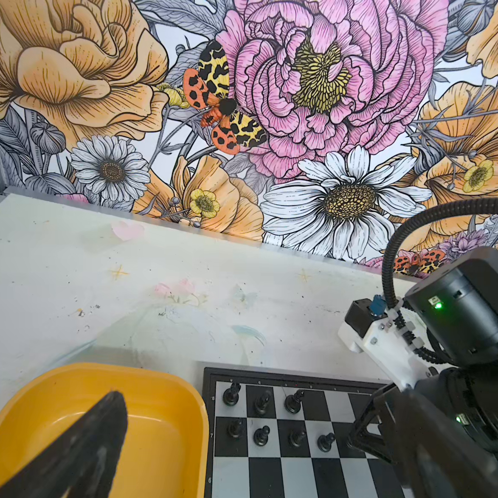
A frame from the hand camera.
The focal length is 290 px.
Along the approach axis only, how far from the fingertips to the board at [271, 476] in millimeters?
98
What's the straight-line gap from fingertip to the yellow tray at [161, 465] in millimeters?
252
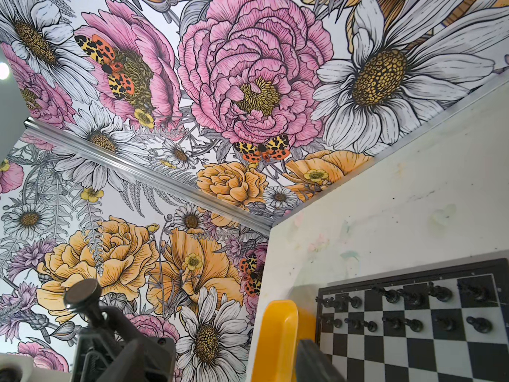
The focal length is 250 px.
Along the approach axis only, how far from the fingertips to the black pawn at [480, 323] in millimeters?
131
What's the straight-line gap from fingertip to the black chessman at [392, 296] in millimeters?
407
